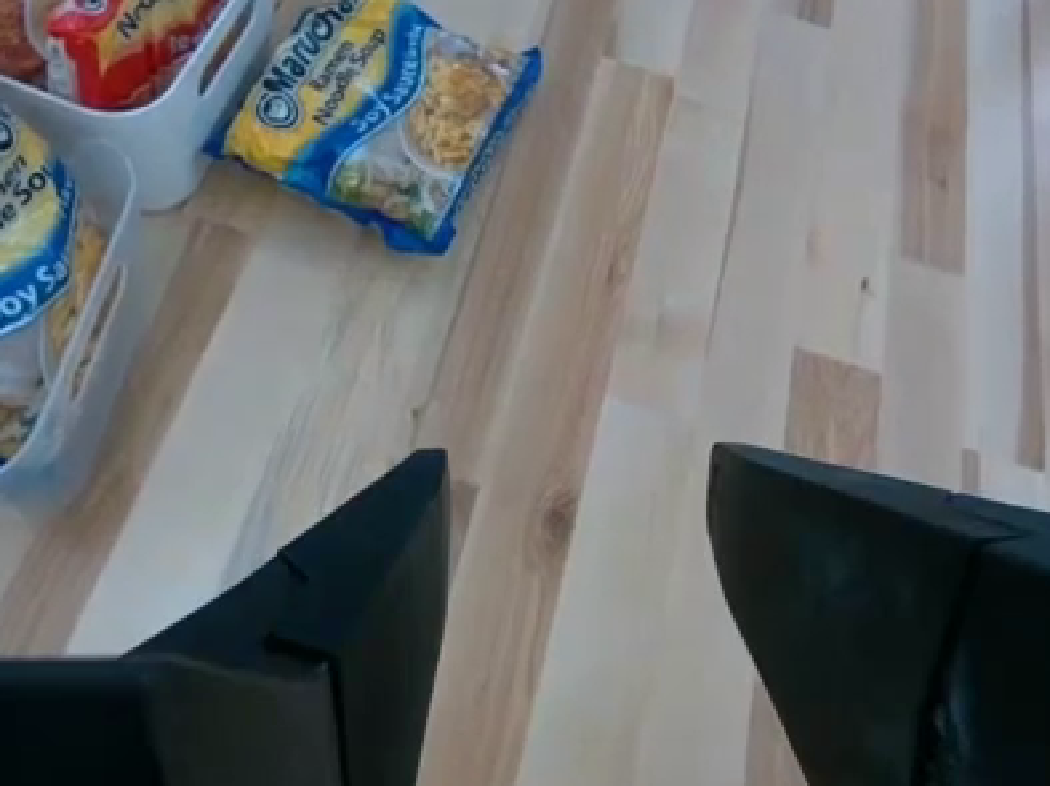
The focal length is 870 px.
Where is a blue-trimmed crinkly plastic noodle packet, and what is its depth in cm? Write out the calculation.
Location: (379, 107)
Endpoints: (279, 53), (489, 162)
Span in the image = sqrt((489 - 279)^2 + (162 - 53)^2) = 237 px
True span ≈ 11.3 cm
Depth = focal length * true span / span in the image = 870 * 11.3 / 237 = 41.5 cm
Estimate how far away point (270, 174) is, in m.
0.394
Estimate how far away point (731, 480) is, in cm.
9.5
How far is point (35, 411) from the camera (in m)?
0.292
